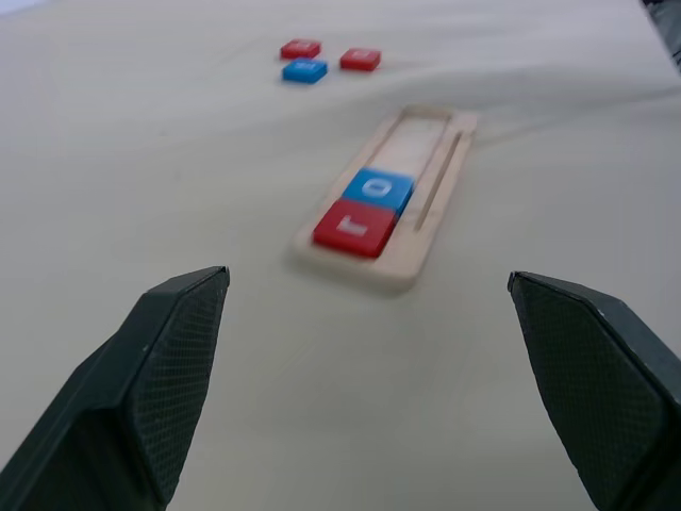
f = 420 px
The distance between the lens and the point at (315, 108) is 0.298 meters.
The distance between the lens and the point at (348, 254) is 0.175 meters.
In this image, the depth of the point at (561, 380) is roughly 0.080 meters.
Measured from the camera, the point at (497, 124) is 0.269 meters away.
